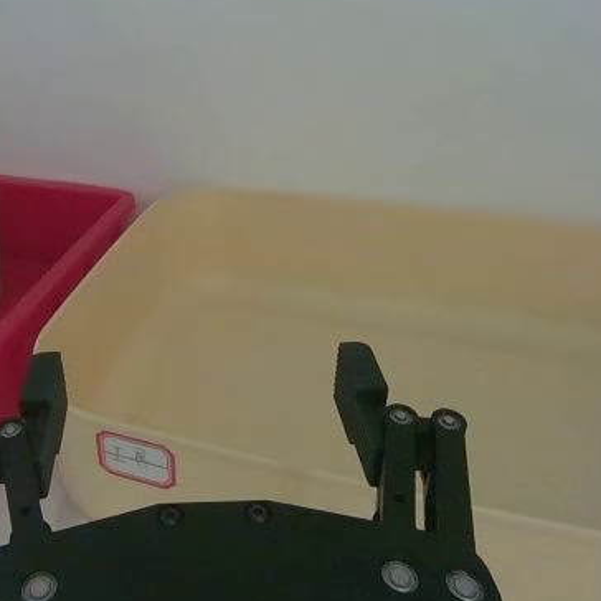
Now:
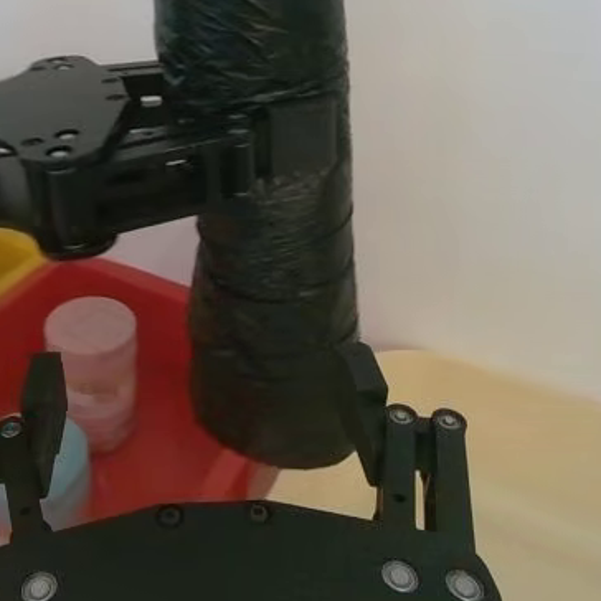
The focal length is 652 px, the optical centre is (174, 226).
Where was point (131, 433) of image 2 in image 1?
[0, 296]
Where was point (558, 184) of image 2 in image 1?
[279, 30]
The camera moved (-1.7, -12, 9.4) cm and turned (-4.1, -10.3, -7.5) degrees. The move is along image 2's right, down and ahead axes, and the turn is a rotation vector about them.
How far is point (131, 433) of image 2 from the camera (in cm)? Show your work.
In image 1: (0, 296)
Lens distortion: small
Corrected for the turn = (0, 296) rotated by (4.1, 10.3, 7.5) degrees = (117, 233)
Parallax in y = 233 - 433 = -200 px
Pixels from centre = 233 - 226 = 7 px
Depth = (focal length · move down - pixels from centre · move ahead) / parallax = (652 · (-12) - 7 · 9.4) / (-200) = (-7824 - 65.8) / (-200) = -7889.8 / (-200) = 39.4 cm
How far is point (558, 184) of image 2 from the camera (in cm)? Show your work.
In image 1: (279, 30)
Lens distortion: small
Corrected for the turn = (279, 30) rotated by (4.1, 10.3, 7.5) degrees = (439, -9)
Parallax in y = -9 - 184 = -193 px
Pixels from centre = -9 - 226 = -235 px
Depth = (focal length · move down - pixels from centre · move ahead) / parallax = (652 · (-12) - (-235) · 9.4) / (-193) = (-7824 - (-2209)) / (-193) = -5615 / (-193) = 29.1 cm
